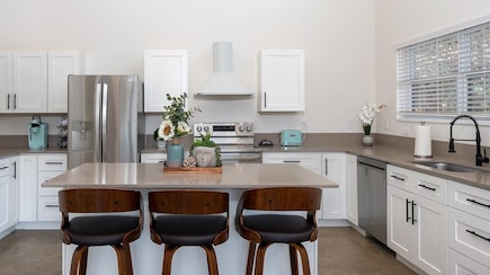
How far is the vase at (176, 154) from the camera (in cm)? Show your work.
Edges: (175, 138), (175, 167)
Physical size ≈ 21.1 cm
Size in the image = 167 − 138 = 29 px
Focal length ≈ 400 px
Distance from the camera = focal length × physical size / size in the image = 400 × 21.1 / 29 = 291.0 cm
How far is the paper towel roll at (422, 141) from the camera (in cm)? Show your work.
Edges: (423, 124), (422, 157)
Physical size ≈ 31.0 cm
Size in the image = √((423 − 422)² + (157 − 124)²) = 33 px
Distance from the camera = focal length × physical size / size in the image = 400 × 31.0 / 33 = 375.8 cm
